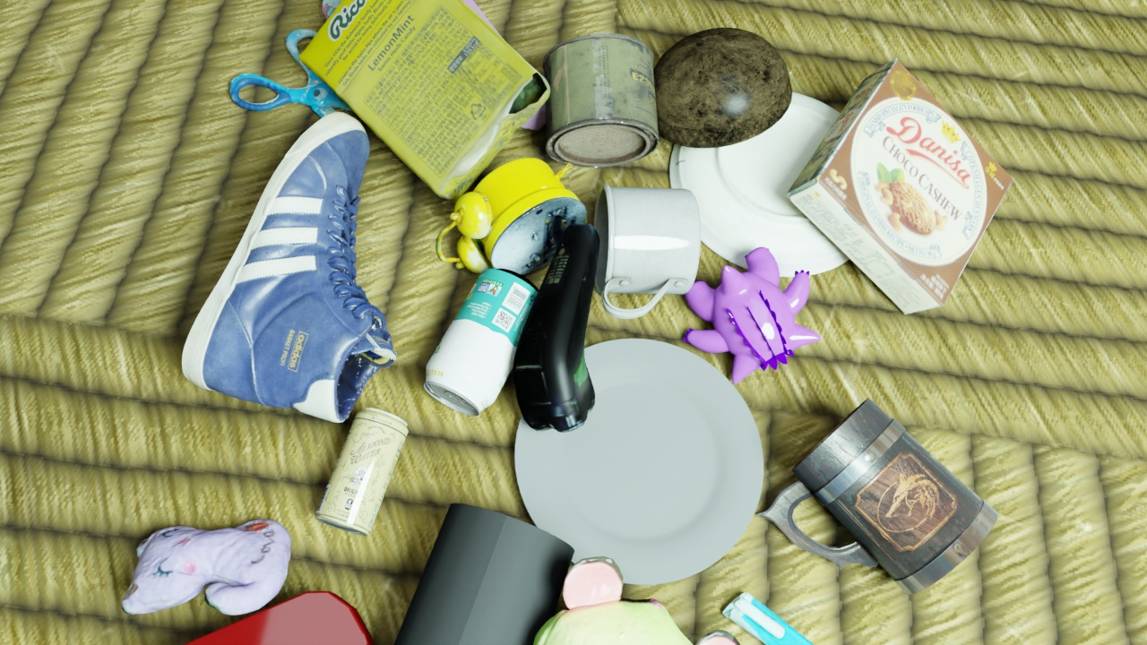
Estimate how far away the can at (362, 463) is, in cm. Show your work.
Opposite edges: (385, 411), (341, 529)
True span across the line of sight: about 8.6 cm
Apparent span = sqrt((385 - 341)^2 + (529 - 411)^2) = 126 px
Focal length: about 820 px
Depth = focal length * true span / apparent span = 820 * 8.6 / 126 = 56.0 cm
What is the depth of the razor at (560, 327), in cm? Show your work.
Opposite edges: (566, 227), (561, 432)
True span across the line of sight: about 14.6 cm
Apparent span = sqrt((566 - 561)^2 + (432 - 227)^2) = 205 px
Depth = focal length * true span / apparent span = 820 * 14.6 / 205 = 58.4 cm
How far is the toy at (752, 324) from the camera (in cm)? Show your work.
Opposite edges: (686, 341), (808, 273)
True span across the line of sight: about 10.5 cm
Apparent span = sqrt((808 - 686)^2 + (341 - 273)^2) = 140 px
Depth = focal length * true span / apparent span = 820 * 10.5 / 140 = 61.5 cm
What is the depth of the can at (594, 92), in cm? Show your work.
Opposite edges: (601, 33), (601, 167)
True span across the line of sight: about 10.6 cm
Apparent span = 167 - 33 = 134 px
Depth = focal length * true span / apparent span = 820 * 10.6 / 134 = 64.9 cm
